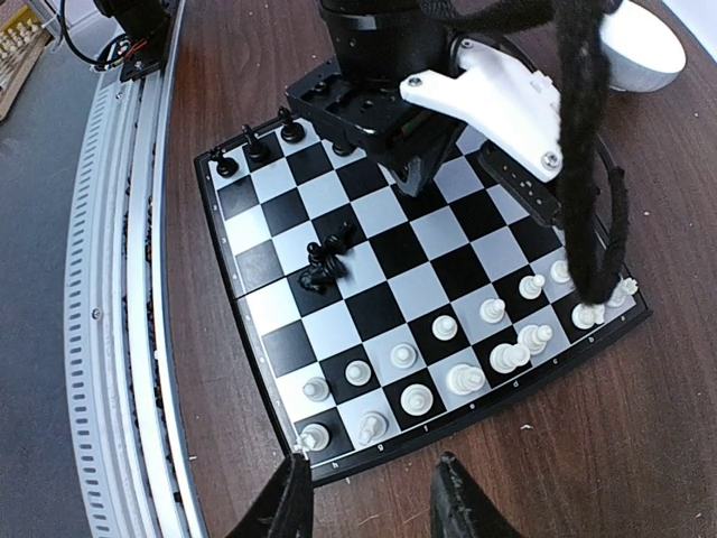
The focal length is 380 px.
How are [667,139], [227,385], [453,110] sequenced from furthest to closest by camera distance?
[667,139] > [227,385] > [453,110]

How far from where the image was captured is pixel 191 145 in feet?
1.097

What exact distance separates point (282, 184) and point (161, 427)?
8.60 inches

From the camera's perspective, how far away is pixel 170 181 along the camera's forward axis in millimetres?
324

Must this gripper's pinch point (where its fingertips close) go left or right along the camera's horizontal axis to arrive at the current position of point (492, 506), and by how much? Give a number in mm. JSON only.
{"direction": "right", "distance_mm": 24}

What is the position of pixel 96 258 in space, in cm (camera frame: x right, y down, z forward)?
(-25.7, -0.8, 30.4)

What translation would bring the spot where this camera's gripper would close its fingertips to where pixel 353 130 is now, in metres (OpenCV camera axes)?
(-0.006, -0.112, 0.062)

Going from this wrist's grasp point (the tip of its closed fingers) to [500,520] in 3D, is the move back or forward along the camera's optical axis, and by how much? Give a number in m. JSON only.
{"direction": "back", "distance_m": 0.033}

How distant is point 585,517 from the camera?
0.659 feet

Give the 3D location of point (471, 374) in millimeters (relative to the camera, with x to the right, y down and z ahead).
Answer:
(65, 66, 221)

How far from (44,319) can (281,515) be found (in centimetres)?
38.5

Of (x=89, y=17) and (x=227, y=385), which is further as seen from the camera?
(x=89, y=17)

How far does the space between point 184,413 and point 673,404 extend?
0.383 m

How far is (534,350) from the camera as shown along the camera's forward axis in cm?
22.3

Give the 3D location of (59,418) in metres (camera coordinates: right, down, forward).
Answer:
(-0.288, 0.144, 0.259)

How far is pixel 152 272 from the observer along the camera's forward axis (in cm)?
29.4

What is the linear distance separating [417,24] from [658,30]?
1.132ft

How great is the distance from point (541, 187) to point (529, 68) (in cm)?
5.8

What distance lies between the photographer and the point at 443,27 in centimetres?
14.0

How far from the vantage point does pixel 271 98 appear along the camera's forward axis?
0.340 metres

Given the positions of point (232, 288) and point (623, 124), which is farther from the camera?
point (623, 124)

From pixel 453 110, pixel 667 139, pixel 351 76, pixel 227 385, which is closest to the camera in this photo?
pixel 453 110

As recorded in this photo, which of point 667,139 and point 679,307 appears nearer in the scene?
point 679,307

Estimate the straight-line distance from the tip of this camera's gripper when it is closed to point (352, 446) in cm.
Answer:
14.4

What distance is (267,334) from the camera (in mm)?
252

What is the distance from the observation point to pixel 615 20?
286 millimetres

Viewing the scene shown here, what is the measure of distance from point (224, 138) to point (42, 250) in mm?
249
